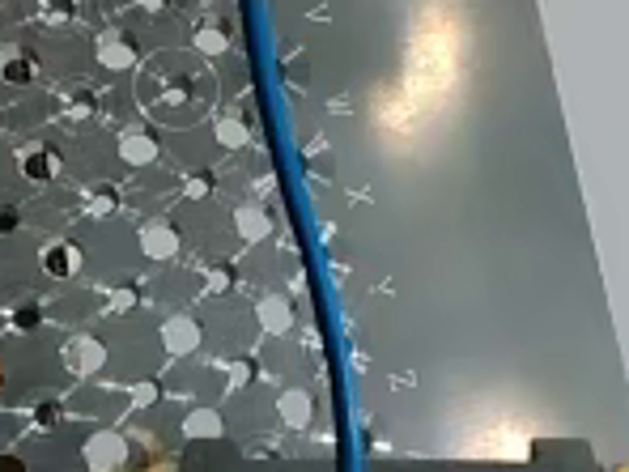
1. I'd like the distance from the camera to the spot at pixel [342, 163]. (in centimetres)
roughly 27.3 cm
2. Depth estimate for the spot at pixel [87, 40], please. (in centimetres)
roughly 26.8 cm
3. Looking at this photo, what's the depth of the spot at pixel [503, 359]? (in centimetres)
roughly 27.2 cm
